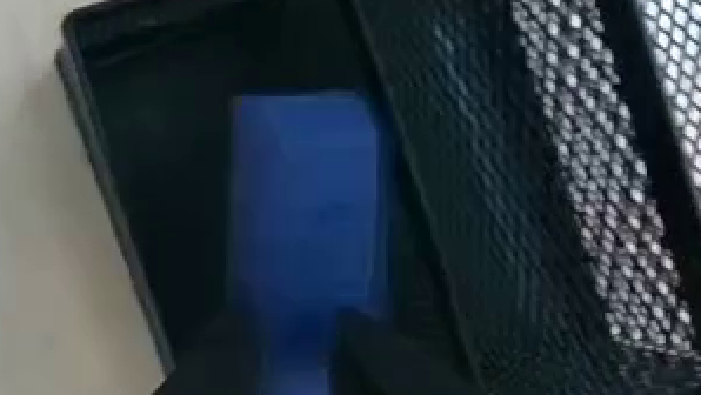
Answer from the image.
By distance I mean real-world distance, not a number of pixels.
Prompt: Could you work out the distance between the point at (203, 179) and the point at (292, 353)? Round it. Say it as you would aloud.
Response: Seven centimetres

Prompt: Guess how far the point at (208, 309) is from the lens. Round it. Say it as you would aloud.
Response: Seventeen centimetres

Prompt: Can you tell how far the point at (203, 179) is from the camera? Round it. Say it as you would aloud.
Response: Seventeen centimetres

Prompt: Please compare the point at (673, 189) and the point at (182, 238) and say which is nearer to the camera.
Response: The point at (673, 189)

